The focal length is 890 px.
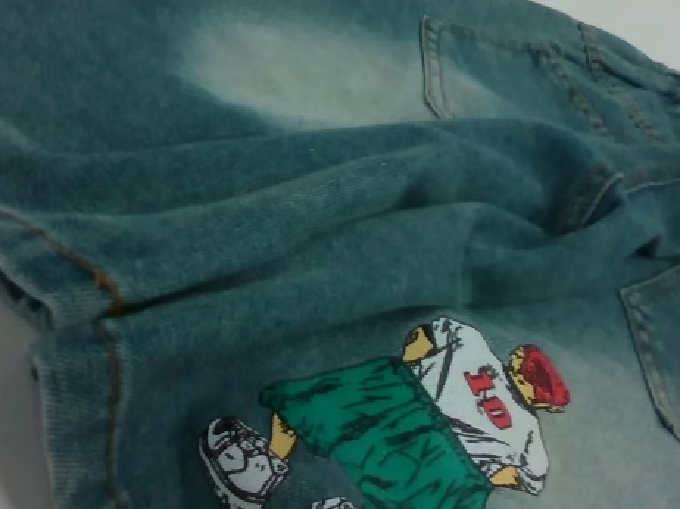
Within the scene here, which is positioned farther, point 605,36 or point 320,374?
point 605,36

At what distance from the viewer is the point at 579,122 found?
47.1 cm

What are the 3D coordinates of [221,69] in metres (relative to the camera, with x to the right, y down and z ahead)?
(-0.044, -0.068, 0.330)

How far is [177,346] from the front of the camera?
0.197 meters

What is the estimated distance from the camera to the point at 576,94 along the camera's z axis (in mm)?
487

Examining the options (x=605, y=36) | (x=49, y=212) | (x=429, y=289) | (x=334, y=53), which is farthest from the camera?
(x=605, y=36)

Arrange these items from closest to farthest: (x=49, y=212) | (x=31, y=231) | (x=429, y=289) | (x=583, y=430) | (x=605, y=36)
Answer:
(x=31, y=231) < (x=49, y=212) < (x=429, y=289) < (x=583, y=430) < (x=605, y=36)

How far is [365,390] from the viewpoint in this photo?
244 millimetres

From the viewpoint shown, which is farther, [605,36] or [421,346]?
[605,36]

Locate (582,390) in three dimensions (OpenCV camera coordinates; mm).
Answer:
(85, 48, 326)

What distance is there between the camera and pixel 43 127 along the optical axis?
0.854ft

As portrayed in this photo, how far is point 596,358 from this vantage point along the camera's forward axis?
0.344m

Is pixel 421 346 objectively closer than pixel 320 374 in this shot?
No

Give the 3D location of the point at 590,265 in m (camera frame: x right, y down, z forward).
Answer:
(0.092, 0.004, 0.341)

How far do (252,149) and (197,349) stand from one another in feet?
0.303

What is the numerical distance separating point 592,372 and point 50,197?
20.6 centimetres

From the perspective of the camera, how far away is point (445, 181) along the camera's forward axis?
29.6 cm

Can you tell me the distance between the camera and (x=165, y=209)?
0.250m

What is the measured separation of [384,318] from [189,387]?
7.6 centimetres

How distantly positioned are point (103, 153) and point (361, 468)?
121 mm

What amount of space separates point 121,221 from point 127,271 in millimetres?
18

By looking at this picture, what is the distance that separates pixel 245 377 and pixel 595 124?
1.030 ft

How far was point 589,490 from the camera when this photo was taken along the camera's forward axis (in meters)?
0.293
